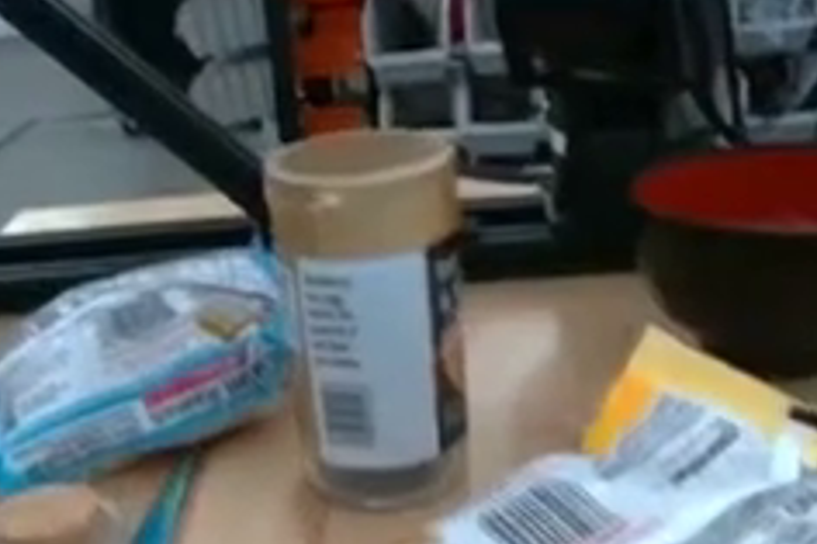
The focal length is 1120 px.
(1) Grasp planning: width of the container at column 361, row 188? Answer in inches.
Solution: 1.9
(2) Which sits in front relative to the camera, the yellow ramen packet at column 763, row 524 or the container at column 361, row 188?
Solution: yellow ramen packet
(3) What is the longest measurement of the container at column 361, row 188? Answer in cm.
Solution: 12.0
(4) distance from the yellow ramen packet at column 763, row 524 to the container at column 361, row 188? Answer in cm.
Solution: 14.4
